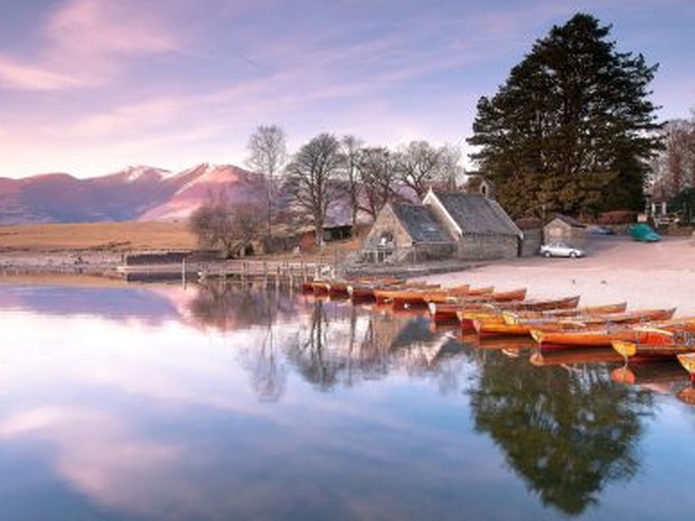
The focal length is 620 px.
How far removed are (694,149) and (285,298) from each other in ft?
171

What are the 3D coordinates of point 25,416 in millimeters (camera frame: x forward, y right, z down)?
(13015, -6495, 3174)

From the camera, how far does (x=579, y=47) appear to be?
56.9 metres

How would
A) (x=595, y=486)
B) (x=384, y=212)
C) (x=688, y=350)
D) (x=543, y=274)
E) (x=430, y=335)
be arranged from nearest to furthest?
(x=595, y=486)
(x=688, y=350)
(x=430, y=335)
(x=543, y=274)
(x=384, y=212)

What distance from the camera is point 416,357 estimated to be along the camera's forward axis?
17.9 m

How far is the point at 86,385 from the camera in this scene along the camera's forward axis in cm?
1561

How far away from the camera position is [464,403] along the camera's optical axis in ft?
41.8

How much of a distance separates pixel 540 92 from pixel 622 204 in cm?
1337

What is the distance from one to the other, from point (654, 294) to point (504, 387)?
1418 cm

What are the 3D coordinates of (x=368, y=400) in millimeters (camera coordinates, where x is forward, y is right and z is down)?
(13489, 470, 3063)

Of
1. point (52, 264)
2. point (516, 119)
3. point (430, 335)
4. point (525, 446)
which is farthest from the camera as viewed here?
point (52, 264)

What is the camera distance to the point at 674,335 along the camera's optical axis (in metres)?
14.7

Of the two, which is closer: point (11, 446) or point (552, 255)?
point (11, 446)

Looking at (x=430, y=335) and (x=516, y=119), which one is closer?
(x=430, y=335)

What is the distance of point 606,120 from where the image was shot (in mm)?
54574

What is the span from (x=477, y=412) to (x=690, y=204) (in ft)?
191

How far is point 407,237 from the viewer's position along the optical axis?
43196 mm

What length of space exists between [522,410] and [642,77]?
5522 cm

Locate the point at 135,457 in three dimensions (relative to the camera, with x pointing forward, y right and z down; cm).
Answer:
(1033, -345, 323)

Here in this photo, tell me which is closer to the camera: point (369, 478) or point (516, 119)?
point (369, 478)

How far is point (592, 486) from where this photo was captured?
8.35 m

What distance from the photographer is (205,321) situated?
26.8 m

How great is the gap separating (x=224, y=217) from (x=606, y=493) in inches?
2446
